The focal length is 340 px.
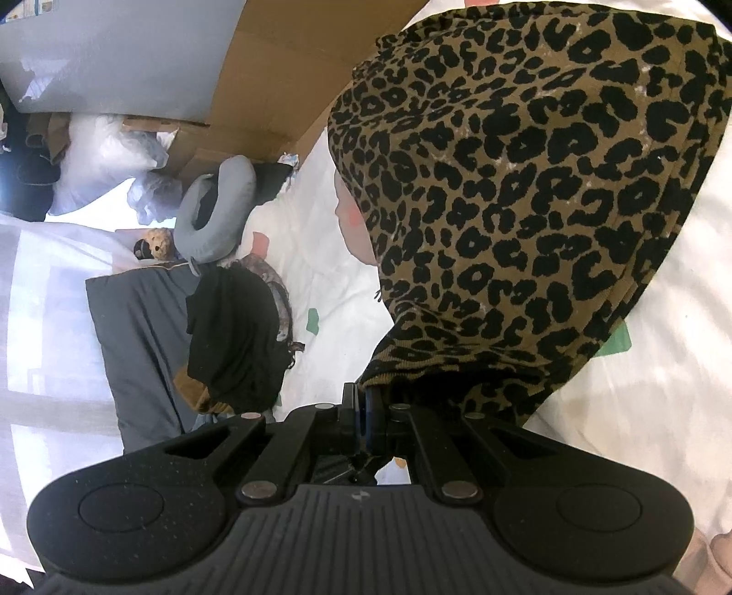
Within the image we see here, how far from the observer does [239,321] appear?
577 mm

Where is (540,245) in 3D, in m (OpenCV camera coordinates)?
(0.109, -0.037, 0.181)

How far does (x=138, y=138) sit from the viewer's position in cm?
60.1

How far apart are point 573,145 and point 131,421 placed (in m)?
0.996

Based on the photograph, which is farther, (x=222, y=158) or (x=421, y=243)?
(x=222, y=158)

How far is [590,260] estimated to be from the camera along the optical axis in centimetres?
15.3

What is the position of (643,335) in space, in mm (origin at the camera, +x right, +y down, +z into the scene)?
(142, 15, 124)

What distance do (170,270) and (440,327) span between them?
80.5 cm

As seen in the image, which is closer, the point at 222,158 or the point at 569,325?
the point at 569,325

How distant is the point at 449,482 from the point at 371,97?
0.329 m

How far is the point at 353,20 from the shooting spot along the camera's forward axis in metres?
0.350

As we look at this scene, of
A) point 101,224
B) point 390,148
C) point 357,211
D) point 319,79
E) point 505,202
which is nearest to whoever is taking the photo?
point 505,202

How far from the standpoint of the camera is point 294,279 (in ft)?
1.849

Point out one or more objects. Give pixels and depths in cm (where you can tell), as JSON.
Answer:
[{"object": "leopard-print garment", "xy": [525, 206], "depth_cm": 18.5}, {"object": "bedsheet", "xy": [686, 320]}]

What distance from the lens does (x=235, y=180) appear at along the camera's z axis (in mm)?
677

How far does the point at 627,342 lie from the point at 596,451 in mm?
61

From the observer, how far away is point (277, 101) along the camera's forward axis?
1.801 ft

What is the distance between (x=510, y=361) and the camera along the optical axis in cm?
18.9
